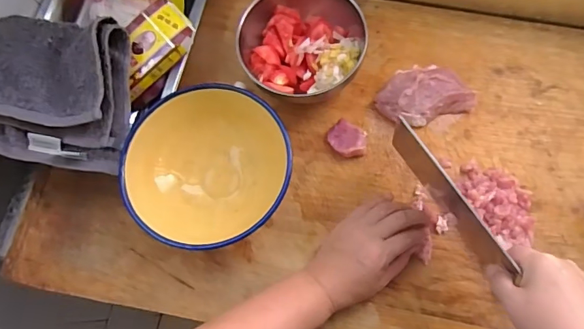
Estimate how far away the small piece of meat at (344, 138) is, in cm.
53.0
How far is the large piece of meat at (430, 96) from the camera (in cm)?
52.9
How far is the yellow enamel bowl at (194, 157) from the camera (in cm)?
49.7
